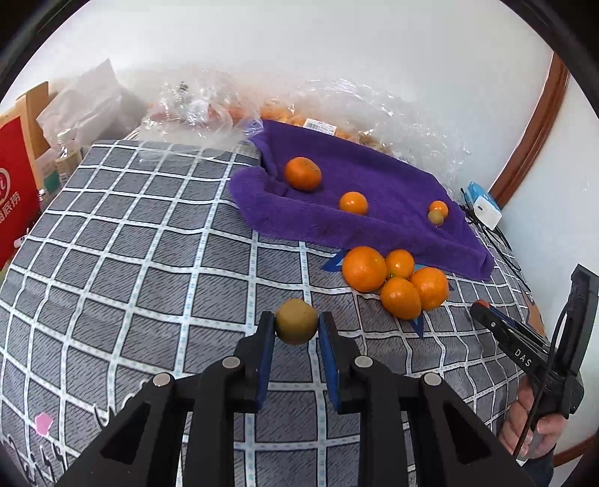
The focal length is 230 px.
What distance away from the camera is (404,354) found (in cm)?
15.8

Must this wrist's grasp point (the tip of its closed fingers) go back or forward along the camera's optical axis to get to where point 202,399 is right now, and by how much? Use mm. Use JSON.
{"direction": "back", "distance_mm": 73}

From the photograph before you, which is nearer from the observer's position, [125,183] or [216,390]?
[216,390]

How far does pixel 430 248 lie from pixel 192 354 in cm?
24.5

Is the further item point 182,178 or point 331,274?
point 182,178

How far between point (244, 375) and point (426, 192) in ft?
1.395

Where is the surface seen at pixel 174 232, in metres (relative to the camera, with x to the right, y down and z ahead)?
(-0.102, -0.024, 0.173)

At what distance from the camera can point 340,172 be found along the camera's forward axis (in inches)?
12.26

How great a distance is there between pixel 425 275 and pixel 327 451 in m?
0.163

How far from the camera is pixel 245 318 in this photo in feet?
0.478

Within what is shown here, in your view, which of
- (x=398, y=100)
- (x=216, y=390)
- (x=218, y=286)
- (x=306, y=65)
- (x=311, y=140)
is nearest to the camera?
(x=216, y=390)

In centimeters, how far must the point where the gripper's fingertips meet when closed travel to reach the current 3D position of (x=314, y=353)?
3.3

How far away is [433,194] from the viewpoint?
1.175 feet

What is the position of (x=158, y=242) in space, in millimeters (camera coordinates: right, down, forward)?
(-111, -15, 162)

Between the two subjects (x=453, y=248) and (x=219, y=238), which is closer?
(x=219, y=238)

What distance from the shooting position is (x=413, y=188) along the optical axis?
1.204 ft

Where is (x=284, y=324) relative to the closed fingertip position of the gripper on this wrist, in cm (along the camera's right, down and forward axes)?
(-0.6, -0.3, -1.8)

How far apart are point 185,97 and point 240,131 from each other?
112mm

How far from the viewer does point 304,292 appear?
174 millimetres

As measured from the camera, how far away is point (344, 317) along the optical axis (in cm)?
16.8

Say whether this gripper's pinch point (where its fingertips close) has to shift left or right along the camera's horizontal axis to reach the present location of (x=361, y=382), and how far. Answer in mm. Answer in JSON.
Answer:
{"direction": "right", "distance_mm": 23}

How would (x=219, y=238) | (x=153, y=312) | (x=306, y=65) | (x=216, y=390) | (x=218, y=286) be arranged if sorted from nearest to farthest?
(x=216, y=390), (x=153, y=312), (x=218, y=286), (x=219, y=238), (x=306, y=65)

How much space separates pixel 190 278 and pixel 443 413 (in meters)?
0.162

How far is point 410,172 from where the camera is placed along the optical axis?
362 mm

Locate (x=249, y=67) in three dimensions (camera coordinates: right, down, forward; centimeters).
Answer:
(-9.6, -39.8, 34.2)

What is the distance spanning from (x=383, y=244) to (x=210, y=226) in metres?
0.161

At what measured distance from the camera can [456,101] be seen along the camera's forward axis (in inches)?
14.22
